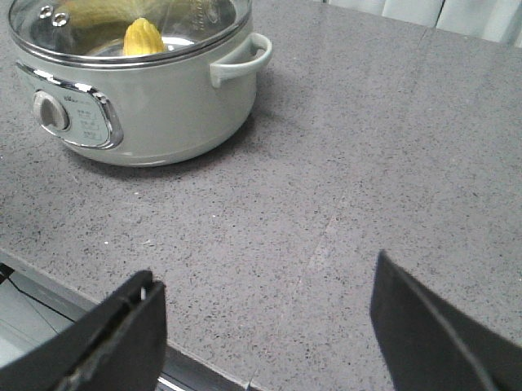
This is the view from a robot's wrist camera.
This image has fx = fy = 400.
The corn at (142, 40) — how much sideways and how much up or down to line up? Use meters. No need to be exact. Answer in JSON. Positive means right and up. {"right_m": -0.14, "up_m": 0.07}
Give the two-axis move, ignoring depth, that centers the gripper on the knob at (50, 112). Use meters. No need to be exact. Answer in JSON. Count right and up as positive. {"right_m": -0.19, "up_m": 0.00}
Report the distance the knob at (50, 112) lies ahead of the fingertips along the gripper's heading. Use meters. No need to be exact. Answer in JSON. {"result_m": 0.27}
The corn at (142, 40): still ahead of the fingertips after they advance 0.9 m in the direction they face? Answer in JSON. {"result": false}
